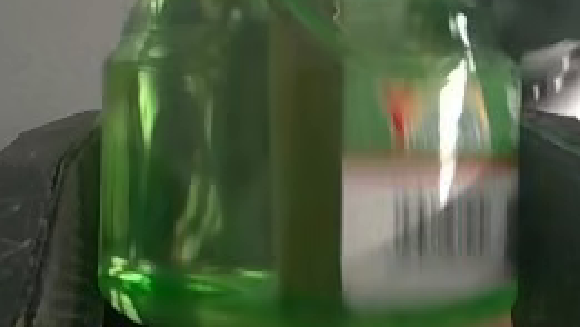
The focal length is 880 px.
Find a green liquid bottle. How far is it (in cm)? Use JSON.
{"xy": [312, 90], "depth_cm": 7.5}
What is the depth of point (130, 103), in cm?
8.2
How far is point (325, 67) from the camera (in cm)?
7.5
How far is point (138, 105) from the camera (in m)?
0.081
